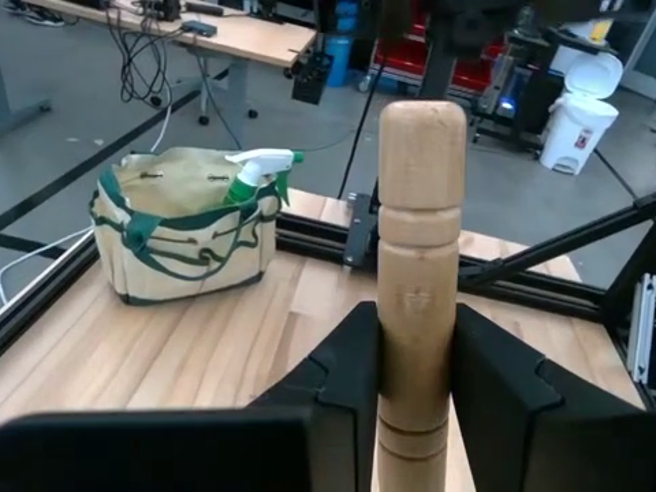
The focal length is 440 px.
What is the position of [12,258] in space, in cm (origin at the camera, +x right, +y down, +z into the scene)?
(-114.4, 4.8, 173.2)

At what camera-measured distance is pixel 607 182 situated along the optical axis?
3555 millimetres

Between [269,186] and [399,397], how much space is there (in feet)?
1.512

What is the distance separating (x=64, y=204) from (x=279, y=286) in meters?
1.840

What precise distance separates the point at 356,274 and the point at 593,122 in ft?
11.272

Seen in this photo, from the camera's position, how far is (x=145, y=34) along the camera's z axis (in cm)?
175.2

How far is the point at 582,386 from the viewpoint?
0.200ft

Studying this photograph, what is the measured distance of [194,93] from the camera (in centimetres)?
328.4

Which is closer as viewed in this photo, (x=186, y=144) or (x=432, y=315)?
(x=432, y=315)

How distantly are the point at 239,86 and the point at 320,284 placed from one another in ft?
8.179

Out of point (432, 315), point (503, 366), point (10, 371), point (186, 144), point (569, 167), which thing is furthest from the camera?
point (569, 167)

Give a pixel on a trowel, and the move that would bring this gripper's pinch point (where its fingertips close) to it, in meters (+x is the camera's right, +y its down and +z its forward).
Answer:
(421,274), offset (-0.003, -0.014, -0.020)

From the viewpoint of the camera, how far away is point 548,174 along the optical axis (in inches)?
135.90

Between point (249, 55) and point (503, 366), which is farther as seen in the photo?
point (249, 55)

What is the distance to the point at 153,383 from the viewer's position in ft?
1.491

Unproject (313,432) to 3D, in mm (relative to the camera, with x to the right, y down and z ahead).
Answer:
(-1, 17, 40)

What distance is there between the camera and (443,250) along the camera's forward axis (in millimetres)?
87

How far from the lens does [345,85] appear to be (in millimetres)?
4278
